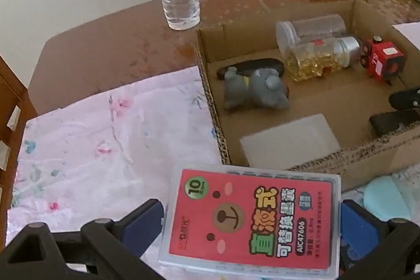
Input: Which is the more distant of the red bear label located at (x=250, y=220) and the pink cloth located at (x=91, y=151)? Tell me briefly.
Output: I'd go with the pink cloth.
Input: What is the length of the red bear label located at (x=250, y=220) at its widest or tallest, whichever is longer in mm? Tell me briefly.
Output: 74 mm.
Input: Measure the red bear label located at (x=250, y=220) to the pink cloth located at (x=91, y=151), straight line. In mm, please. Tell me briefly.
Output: Best guess: 287 mm.
